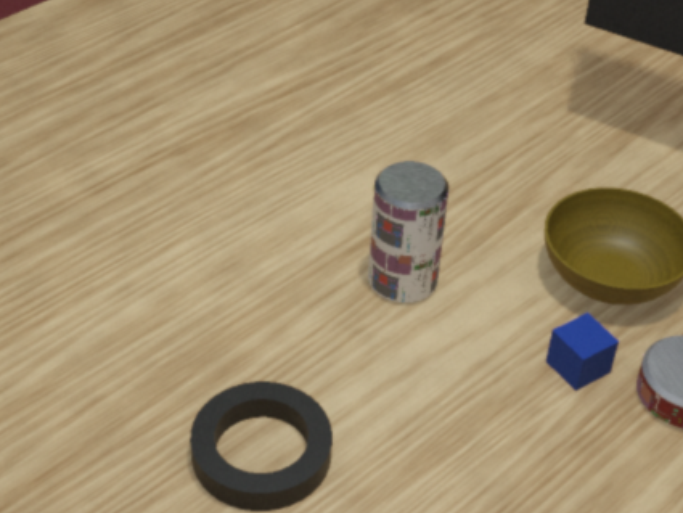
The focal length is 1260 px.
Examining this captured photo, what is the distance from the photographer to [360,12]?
1.53 metres

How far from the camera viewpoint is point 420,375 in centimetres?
110.4

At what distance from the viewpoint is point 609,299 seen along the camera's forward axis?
44.79 inches

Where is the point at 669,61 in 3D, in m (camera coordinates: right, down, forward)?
(0.384, -0.228, 1.477)

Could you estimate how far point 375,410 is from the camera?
1.07 metres

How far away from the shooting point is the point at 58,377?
3.571 ft

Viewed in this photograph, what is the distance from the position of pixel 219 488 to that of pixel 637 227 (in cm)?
49.7

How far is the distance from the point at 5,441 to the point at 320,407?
0.26m

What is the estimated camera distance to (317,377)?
109.9 centimetres

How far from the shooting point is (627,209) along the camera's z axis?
122.7 cm

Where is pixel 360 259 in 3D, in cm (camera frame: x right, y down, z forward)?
(1.8, 0.3, 121.0)

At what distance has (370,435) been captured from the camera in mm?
1054

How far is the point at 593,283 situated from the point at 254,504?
0.37 metres

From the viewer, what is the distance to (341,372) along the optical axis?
3.622 ft

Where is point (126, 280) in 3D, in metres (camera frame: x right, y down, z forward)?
(-0.201, 0.023, 1.178)
